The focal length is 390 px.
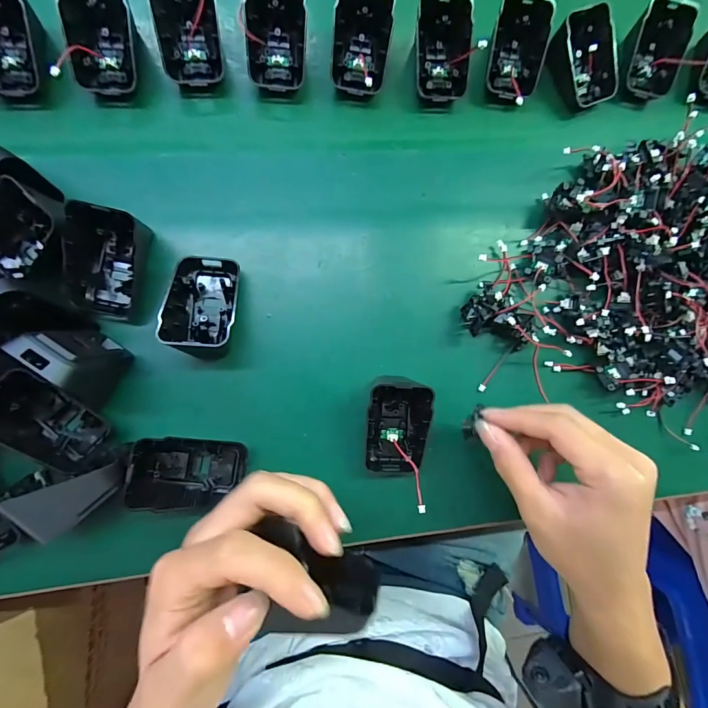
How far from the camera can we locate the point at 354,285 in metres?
0.296

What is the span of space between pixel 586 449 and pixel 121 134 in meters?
0.381

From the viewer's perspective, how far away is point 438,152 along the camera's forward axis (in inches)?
12.44

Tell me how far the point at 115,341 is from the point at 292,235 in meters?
0.146

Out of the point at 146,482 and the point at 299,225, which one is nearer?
the point at 146,482

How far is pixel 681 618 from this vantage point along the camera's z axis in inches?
22.40

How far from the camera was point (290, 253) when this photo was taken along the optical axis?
289 mm

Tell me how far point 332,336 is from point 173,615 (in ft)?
0.614

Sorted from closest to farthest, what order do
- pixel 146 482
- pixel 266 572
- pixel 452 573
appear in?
pixel 266 572 → pixel 146 482 → pixel 452 573

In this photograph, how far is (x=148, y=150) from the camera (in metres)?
0.289

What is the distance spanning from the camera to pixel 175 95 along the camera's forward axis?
0.993ft

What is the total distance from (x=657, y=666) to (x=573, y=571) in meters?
0.096

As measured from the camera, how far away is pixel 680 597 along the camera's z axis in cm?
56.1

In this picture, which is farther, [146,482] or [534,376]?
[534,376]

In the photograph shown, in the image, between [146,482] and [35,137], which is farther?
[35,137]

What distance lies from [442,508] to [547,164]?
0.969ft

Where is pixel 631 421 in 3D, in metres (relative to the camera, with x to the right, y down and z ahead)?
(0.229, 0.055, 0.314)

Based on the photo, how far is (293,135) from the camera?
1.017 ft

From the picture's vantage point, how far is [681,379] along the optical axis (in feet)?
0.990

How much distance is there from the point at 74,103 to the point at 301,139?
168mm

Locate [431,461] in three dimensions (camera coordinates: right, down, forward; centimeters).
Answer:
(6.1, 8.3, 30.1)

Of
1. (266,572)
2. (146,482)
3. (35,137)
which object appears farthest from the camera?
(35,137)

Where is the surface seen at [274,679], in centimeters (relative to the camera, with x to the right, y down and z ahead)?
(-6.2, 25.6, 31.1)
